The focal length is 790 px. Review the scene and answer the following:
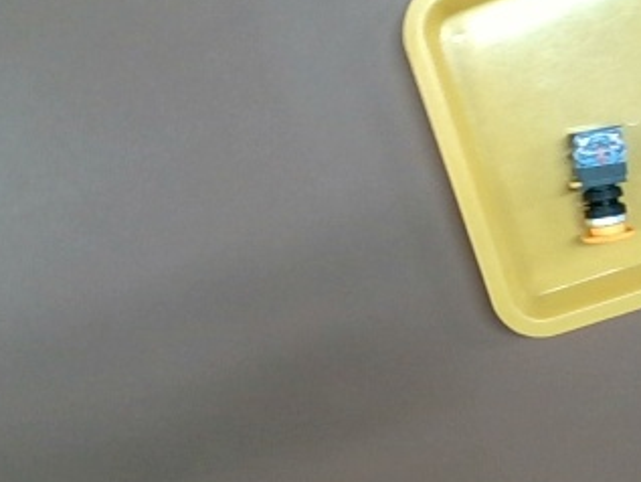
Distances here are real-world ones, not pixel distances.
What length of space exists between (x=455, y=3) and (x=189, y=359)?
1.110 feet

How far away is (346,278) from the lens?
0.60 metres

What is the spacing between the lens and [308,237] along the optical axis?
23.62 inches

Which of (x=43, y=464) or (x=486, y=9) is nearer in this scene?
(x=486, y=9)

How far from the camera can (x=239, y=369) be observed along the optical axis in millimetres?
628

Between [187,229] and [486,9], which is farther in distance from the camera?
[187,229]

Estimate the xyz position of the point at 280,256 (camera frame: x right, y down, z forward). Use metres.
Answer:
(-0.030, 0.012, 0.606)

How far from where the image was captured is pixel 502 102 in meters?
0.56

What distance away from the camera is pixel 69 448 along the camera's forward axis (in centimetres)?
66.3

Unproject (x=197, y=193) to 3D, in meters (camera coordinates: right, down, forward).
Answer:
(-0.092, -0.035, 0.606)

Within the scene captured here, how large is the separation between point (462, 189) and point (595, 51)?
13.5cm

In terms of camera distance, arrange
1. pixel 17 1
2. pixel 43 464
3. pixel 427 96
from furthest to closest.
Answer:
1. pixel 43 464
2. pixel 17 1
3. pixel 427 96

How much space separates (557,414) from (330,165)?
0.26 metres

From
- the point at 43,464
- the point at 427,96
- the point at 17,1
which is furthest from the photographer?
the point at 43,464

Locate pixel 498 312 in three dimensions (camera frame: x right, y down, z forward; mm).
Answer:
(131, 53, 565)

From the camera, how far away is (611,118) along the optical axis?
21.76 inches

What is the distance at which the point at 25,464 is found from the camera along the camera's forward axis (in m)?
0.67

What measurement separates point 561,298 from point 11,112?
1.439 ft

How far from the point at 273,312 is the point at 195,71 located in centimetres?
19.0

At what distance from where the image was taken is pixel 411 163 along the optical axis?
578 mm

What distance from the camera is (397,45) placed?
56.4cm

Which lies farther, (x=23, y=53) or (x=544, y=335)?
(x=23, y=53)

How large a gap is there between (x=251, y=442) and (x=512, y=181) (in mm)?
295
